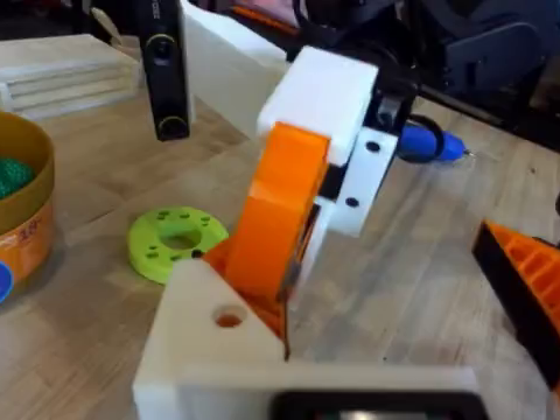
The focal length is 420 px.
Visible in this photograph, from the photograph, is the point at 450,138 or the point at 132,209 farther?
the point at 450,138

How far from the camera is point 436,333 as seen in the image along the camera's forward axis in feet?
1.245

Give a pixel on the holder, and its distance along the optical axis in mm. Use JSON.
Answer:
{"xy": [148, 259], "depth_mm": 348}

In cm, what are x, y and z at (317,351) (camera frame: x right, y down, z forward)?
(3.0, 11.2, 33.6)

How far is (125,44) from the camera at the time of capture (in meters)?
0.618

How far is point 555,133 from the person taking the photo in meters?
1.561

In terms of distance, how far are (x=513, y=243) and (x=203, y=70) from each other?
209 millimetres

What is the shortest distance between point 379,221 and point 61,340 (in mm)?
350

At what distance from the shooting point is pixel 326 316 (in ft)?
1.200

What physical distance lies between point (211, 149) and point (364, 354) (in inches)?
12.62

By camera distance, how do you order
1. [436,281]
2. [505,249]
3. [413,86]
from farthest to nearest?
[436,281] > [413,86] > [505,249]

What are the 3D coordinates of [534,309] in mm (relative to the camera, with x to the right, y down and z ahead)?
(78, 30, 129)

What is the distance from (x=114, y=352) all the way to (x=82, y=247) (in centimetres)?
11.2

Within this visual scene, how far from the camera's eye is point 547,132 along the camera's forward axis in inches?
61.22

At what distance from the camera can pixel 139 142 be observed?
0.523 metres

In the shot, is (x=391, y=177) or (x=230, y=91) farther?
(x=391, y=177)

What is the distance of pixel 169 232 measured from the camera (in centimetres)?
38.6

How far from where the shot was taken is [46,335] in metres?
0.296
